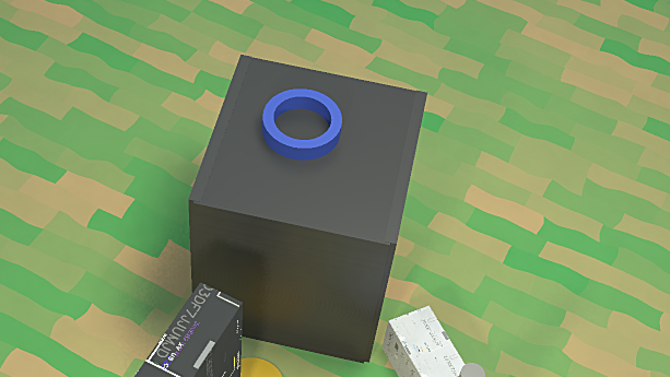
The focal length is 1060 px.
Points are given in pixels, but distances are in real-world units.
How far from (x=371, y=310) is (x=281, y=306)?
0.421 feet

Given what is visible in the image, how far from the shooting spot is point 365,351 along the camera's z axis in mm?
1517

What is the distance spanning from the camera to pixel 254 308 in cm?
148.8

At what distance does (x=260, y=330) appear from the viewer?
1531 mm

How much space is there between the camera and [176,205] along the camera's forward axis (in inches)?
66.57

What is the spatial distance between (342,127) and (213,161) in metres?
0.181

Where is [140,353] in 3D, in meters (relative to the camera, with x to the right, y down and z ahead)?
(-0.281, 0.238, 1.523)

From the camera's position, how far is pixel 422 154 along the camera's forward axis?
1802 mm

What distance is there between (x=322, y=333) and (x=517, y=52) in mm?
744

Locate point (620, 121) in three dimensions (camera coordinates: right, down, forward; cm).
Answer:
(50.3, -11.7, 188.8)

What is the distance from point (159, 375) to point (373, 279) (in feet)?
1.084

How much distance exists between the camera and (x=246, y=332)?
5.065ft

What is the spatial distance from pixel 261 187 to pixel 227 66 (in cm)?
59.3

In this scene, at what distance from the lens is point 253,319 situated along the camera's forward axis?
151.1 cm

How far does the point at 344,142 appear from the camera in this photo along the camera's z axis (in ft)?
4.608

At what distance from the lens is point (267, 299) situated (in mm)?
1463

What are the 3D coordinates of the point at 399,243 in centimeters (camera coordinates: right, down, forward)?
(10.2, 8.7, 168.4)
